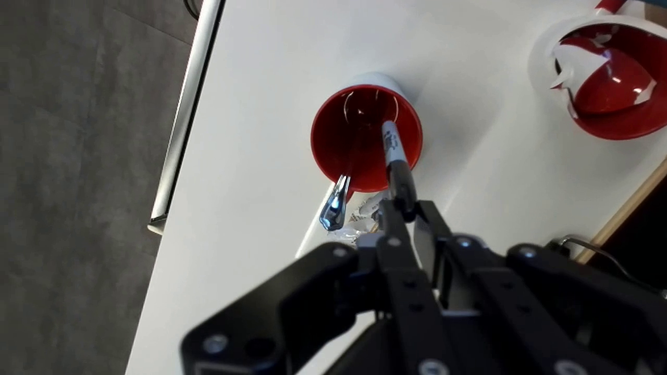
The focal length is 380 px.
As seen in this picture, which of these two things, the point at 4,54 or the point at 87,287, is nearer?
the point at 4,54

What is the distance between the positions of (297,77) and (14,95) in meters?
1.696

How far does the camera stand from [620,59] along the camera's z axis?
0.998 ft

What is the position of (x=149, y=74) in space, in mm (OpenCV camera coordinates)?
(-693, -422, 1416)

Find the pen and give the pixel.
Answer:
(398, 166)

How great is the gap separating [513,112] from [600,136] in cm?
11.4

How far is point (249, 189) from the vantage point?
46.6 centimetres

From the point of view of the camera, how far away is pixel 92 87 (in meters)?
1.467

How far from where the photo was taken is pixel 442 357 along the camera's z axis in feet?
0.235

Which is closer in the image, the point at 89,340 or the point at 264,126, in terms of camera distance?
the point at 264,126

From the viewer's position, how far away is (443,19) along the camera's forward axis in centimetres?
35.8

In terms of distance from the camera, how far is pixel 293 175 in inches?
17.68

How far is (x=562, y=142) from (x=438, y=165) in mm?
125

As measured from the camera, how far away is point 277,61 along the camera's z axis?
15.56 inches

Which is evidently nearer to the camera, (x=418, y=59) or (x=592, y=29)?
(x=592, y=29)

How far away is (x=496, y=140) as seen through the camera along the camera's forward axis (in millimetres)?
401

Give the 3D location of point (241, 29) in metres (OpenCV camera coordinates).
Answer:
(-0.096, -0.161, 0.387)

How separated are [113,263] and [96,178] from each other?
450 mm
